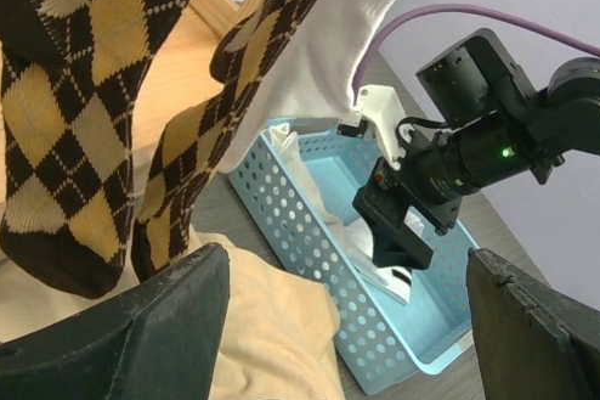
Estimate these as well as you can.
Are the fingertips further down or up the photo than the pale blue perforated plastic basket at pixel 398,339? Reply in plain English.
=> In the photo, the fingertips appear further up.
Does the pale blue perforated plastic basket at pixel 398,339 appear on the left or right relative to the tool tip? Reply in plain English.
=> Horizontally, the pale blue perforated plastic basket at pixel 398,339 is offset from the gripper to the right.
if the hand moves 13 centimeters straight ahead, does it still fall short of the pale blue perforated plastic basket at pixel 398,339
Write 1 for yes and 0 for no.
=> 0
